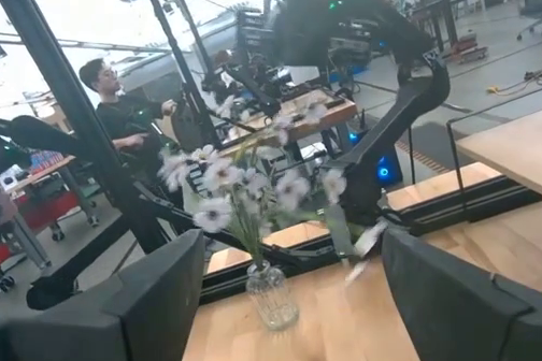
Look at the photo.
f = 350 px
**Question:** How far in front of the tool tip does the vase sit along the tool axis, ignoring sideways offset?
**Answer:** Roughly 339 mm

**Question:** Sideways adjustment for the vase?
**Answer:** 9 mm to the left

